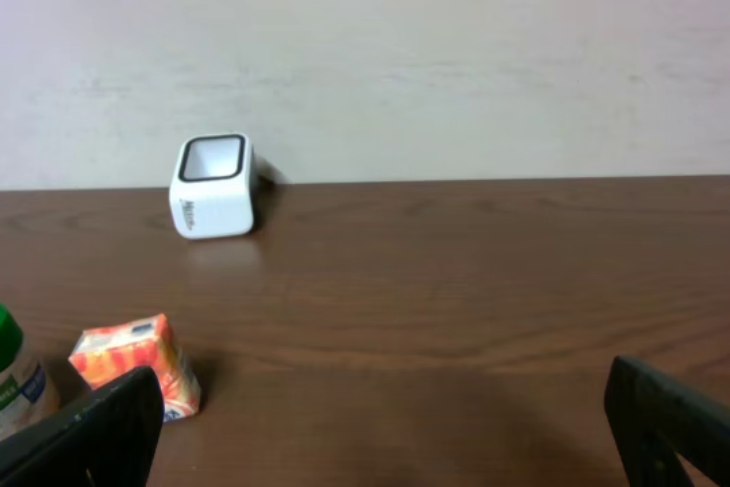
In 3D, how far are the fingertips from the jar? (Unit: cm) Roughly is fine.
~28 centimeters.

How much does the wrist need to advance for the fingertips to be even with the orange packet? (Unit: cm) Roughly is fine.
~13 centimeters.

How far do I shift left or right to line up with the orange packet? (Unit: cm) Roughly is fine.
Left 15 centimeters.

